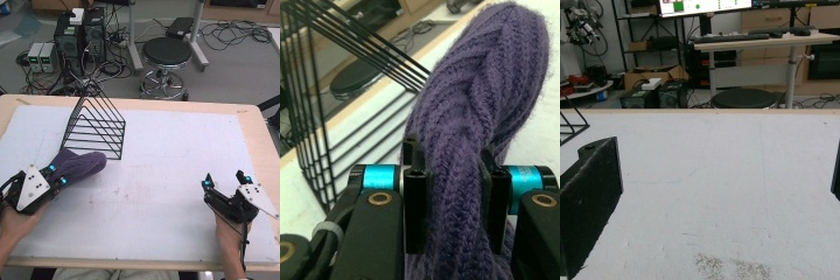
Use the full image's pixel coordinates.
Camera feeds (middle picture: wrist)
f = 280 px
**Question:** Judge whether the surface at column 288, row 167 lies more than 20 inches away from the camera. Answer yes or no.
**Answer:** No.

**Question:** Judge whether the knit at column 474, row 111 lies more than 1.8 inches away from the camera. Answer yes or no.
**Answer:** Yes.

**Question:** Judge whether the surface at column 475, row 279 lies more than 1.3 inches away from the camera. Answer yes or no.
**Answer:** Yes.

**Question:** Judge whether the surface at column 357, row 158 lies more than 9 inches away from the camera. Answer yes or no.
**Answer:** Yes.

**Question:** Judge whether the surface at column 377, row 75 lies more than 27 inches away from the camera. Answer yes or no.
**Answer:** Yes.

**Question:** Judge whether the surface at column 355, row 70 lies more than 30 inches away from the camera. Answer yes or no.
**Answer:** Yes.

